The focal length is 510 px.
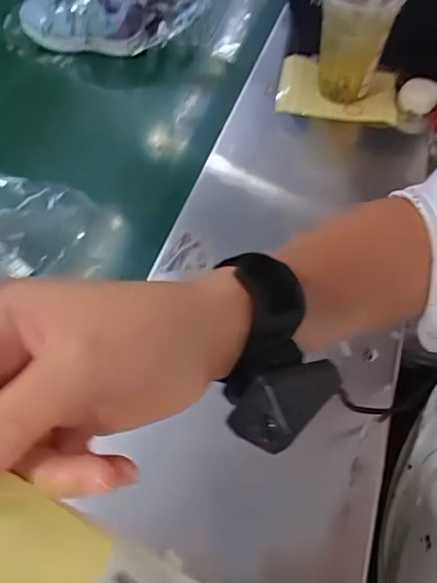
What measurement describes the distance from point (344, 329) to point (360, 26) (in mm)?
386

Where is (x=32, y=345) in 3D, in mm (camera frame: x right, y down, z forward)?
(-70, 21, 196)

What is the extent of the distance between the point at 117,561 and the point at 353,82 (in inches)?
22.59

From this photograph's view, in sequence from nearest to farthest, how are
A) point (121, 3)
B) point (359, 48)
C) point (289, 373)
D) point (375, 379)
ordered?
1. point (289, 373)
2. point (375, 379)
3. point (359, 48)
4. point (121, 3)

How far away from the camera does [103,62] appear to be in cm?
71.0

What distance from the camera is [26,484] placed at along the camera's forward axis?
0.186 metres

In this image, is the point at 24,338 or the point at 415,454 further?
the point at 415,454

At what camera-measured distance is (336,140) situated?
2.280 ft

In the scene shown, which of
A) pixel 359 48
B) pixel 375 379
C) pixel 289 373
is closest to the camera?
pixel 289 373

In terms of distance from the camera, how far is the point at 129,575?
7.24 inches

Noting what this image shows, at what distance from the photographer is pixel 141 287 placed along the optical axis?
227mm

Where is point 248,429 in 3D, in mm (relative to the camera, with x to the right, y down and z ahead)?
(14, 63, 228)

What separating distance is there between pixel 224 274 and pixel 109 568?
0.135 metres

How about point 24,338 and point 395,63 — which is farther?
point 395,63

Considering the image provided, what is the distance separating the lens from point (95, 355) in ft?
0.604

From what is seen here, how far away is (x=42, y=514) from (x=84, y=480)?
0.019 m

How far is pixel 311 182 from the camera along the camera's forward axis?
768 millimetres

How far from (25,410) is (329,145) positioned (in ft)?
2.042

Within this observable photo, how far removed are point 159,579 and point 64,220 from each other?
14.33 inches

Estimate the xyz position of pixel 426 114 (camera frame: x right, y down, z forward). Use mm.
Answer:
(254, -216, 610)

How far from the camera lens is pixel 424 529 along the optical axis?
0.368m

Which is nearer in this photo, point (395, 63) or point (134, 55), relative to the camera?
point (395, 63)

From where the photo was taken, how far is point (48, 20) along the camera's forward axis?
2.236 ft
